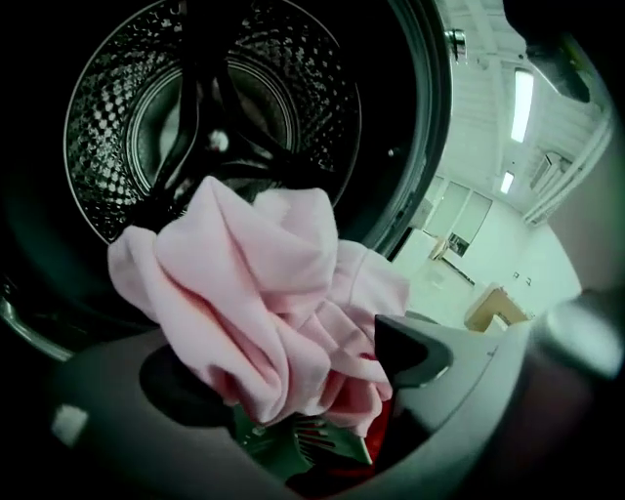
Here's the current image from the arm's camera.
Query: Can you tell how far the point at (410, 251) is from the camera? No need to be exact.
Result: About 2541 millimetres.
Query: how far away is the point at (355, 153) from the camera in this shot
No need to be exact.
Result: About 195 millimetres.
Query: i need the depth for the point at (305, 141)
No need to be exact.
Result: About 420 millimetres.
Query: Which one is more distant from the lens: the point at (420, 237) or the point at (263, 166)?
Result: The point at (420, 237).
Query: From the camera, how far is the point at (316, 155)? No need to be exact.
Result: About 390 millimetres.
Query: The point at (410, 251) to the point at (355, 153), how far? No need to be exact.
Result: About 3027 millimetres.
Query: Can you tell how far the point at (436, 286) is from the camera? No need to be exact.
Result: About 1861 millimetres.
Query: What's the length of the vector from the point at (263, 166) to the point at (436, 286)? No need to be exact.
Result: About 2722 millimetres.
